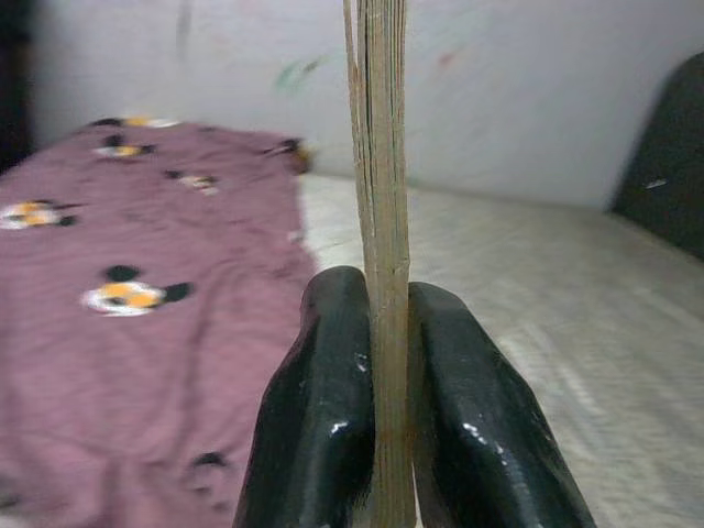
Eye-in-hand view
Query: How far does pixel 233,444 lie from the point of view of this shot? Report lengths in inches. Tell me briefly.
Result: Pixel 233,444 has a depth from the camera of 16.3 inches.
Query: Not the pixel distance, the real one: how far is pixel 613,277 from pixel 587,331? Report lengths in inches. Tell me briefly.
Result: As the crow flies, pixel 613,277 to pixel 587,331 is 12.9 inches.
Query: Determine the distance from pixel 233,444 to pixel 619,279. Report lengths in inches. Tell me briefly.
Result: The segment joining pixel 233,444 and pixel 619,279 has a length of 37.8 inches.
